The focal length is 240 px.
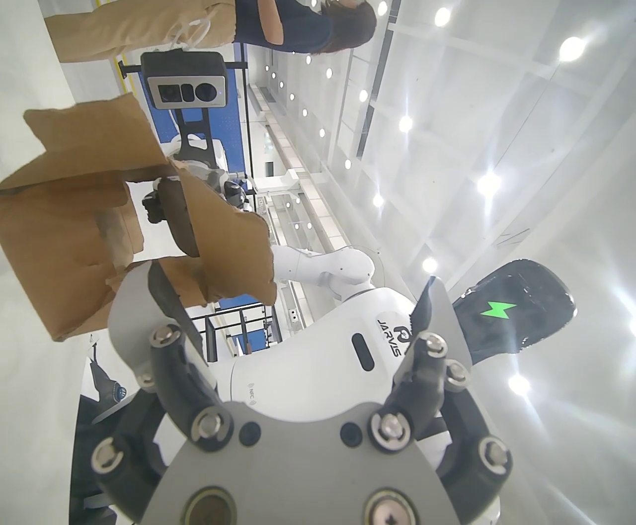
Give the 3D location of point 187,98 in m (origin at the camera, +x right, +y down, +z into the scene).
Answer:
(-0.101, -0.146, 0.199)

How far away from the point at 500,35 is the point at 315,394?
4619mm

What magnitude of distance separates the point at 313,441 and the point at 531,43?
4543 millimetres

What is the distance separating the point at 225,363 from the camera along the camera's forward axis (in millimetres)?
516

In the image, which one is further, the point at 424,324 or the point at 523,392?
the point at 523,392

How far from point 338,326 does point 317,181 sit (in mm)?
6679

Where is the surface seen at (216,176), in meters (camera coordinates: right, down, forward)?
(-0.081, -0.083, 0.217)

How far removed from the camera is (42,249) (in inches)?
4.04

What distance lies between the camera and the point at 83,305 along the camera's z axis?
121mm

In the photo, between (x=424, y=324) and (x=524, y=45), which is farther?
(x=524, y=45)

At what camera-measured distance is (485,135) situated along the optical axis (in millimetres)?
3257

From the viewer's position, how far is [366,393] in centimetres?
39.6

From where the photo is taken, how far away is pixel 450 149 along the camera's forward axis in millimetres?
3686

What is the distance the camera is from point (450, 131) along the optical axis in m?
3.65

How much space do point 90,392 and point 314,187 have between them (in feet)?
21.80

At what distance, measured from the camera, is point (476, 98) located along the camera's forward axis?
3.19 m

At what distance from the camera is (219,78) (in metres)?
0.19

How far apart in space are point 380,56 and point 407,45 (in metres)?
0.55

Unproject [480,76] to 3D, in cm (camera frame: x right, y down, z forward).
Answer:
(244.3, -263.7, 304.9)

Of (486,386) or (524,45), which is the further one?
(486,386)

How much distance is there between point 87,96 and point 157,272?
2.38 m

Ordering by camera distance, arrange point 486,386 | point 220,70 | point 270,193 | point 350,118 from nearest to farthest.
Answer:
1. point 220,70
2. point 486,386
3. point 350,118
4. point 270,193

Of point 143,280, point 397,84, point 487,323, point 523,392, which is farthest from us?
point 397,84
